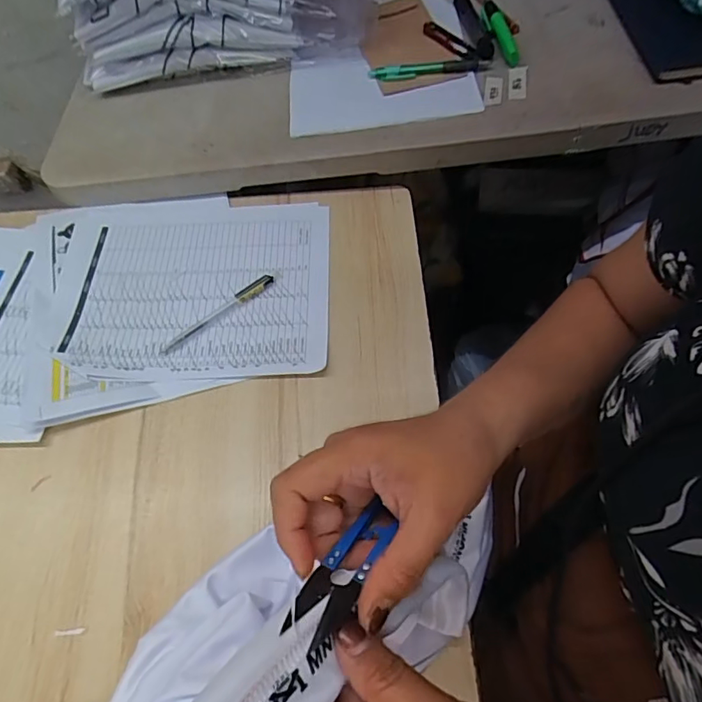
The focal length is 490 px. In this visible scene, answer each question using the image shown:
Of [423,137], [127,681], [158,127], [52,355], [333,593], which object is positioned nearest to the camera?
[333,593]

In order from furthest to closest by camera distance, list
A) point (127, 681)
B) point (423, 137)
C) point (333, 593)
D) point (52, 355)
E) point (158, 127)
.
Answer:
point (158, 127) → point (423, 137) → point (52, 355) → point (127, 681) → point (333, 593)

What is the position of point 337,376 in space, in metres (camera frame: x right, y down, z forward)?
(-0.012, 0.024, 0.461)

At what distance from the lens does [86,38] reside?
23.51 inches

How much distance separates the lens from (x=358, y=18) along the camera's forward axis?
61.6 cm

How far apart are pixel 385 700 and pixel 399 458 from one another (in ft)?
0.304

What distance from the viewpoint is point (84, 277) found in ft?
1.715

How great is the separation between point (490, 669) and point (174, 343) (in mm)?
429

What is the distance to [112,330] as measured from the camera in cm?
49.2

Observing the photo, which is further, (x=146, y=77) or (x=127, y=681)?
(x=146, y=77)

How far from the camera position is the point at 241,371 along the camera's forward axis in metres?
0.466

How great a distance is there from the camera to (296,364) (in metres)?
0.466

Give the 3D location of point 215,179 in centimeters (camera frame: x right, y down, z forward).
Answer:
(-15.5, -19.5, 55.9)

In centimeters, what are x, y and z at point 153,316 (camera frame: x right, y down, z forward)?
(-20.2, -3.6, 50.2)

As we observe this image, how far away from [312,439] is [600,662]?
26.4 centimetres

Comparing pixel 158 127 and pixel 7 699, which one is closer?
pixel 7 699

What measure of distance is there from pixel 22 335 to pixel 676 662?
573 mm

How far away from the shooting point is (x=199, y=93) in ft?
2.042

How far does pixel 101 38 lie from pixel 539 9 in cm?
54.7

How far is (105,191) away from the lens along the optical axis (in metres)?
0.566

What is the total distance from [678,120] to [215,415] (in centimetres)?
56.3

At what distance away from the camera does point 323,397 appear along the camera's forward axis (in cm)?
45.2

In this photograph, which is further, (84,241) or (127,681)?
(84,241)
